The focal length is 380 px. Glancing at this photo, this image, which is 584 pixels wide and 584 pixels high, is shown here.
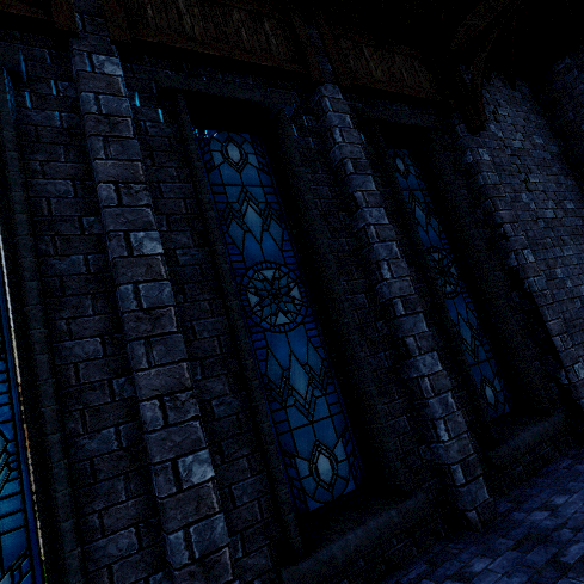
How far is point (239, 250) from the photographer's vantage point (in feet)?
14.5

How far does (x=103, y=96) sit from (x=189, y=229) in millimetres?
1468

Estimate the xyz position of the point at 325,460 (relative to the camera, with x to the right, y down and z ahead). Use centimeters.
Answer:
(35, 179, 402)

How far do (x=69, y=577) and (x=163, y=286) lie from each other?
7.12 ft

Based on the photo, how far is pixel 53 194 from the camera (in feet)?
11.1

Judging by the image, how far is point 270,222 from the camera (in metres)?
4.76

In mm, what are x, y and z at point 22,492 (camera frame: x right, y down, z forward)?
(-2029, 1506, 2762)

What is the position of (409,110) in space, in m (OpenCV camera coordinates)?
(1.99, -3.11, 6.73)

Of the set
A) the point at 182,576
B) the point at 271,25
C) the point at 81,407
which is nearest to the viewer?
the point at 182,576

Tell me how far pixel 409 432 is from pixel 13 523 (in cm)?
377

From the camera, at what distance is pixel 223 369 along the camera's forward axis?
3.59m

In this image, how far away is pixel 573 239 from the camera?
24.9 ft

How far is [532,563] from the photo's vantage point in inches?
129

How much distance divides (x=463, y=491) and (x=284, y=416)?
211 centimetres

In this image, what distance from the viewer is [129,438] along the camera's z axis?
301 centimetres

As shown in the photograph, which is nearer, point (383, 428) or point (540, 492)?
point (383, 428)

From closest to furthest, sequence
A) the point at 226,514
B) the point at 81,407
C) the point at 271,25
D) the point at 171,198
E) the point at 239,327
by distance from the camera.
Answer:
the point at 81,407 → the point at 226,514 → the point at 239,327 → the point at 171,198 → the point at 271,25

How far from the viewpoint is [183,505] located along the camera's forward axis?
2.79m

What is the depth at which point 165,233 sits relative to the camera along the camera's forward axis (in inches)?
149

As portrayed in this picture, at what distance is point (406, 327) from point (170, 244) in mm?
2816

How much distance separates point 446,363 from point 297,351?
2096mm

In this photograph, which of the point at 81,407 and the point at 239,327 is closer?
the point at 81,407

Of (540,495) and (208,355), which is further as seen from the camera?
(540,495)
